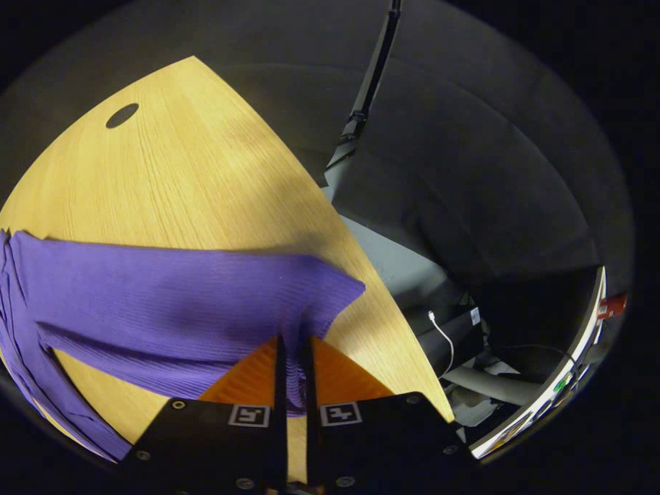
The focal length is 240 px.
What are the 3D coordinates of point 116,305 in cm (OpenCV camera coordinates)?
(-16.8, 5.4, 12.2)

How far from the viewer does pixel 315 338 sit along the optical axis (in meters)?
0.141

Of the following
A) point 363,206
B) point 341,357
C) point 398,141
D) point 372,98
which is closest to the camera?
point 341,357

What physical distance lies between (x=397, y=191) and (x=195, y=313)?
0.760 metres

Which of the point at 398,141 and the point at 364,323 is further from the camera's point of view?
the point at 398,141

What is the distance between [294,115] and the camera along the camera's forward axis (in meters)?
0.520

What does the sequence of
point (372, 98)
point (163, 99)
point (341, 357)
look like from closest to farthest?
point (341, 357), point (163, 99), point (372, 98)

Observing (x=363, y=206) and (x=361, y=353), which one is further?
(x=363, y=206)

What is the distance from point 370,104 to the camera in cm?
52.9

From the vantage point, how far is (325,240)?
16.7 cm

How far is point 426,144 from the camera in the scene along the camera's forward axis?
0.530m

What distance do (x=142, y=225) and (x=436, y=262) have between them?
1009mm

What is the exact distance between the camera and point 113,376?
101 mm

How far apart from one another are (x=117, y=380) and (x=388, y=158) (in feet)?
2.645

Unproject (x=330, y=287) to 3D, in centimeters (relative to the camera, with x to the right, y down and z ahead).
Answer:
(0.1, 3.0, 15.4)

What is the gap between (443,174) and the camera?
570mm

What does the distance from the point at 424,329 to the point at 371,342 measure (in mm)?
429

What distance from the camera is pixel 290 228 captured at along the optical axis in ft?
0.542

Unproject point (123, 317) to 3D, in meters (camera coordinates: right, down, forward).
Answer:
(-0.157, 0.064, 0.121)

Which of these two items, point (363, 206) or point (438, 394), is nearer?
point (438, 394)

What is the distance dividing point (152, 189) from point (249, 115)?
0.408 feet

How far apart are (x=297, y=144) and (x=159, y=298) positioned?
675 millimetres

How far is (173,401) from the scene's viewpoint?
5.5cm
